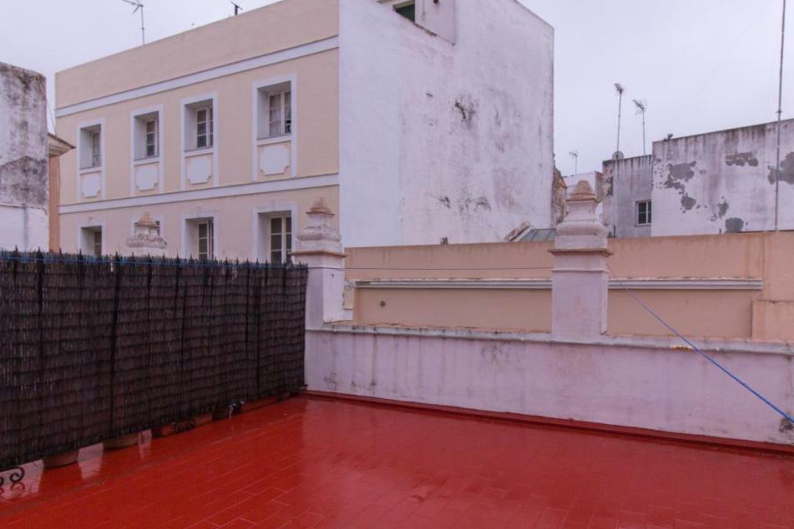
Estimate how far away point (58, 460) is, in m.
5.03
